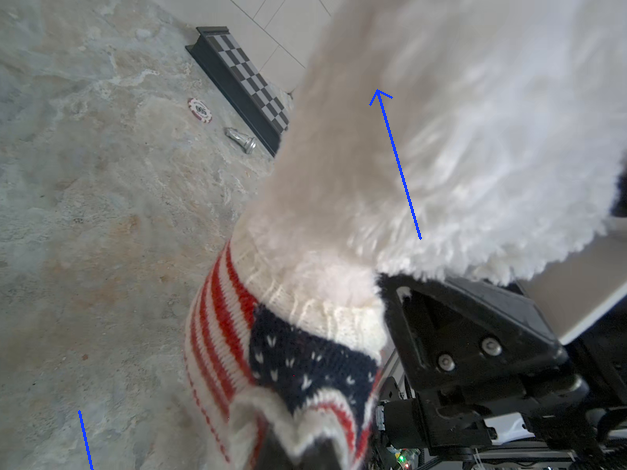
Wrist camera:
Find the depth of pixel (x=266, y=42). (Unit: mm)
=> 655
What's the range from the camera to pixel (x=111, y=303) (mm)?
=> 208
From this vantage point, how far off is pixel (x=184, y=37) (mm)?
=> 480
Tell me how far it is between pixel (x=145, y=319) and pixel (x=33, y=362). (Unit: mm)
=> 75
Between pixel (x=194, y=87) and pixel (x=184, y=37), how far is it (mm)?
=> 122
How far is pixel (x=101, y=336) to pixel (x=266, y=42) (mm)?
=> 688
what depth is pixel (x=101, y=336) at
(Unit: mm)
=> 192
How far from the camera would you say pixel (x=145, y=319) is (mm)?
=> 224
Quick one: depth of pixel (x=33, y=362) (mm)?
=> 158
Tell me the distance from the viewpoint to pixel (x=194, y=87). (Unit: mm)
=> 435
